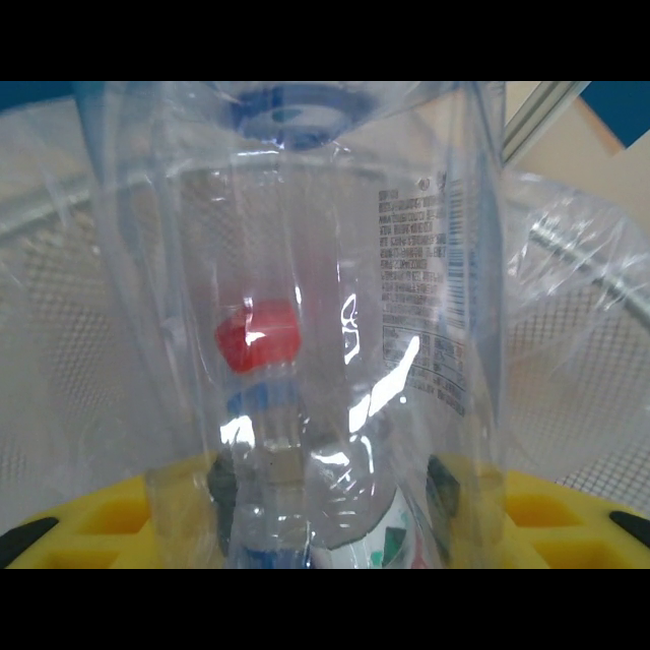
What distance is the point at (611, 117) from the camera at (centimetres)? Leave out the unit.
50.3
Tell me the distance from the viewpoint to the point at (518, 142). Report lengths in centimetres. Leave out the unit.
59.6
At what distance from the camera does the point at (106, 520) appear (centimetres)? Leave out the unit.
6.6
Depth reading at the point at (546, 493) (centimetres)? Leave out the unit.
7.0
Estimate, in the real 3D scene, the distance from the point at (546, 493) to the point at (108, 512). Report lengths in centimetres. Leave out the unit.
7.6
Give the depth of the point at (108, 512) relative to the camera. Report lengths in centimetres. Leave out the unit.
6.8
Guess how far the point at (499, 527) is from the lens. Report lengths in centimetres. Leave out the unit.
6.0
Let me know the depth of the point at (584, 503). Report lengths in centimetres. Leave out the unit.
6.5
